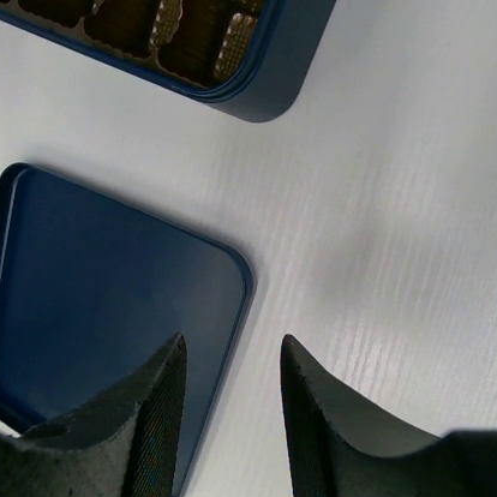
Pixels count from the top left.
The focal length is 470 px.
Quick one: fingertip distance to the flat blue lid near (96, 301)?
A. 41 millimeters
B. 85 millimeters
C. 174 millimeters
C
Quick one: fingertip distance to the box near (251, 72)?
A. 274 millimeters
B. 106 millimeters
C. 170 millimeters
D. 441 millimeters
B
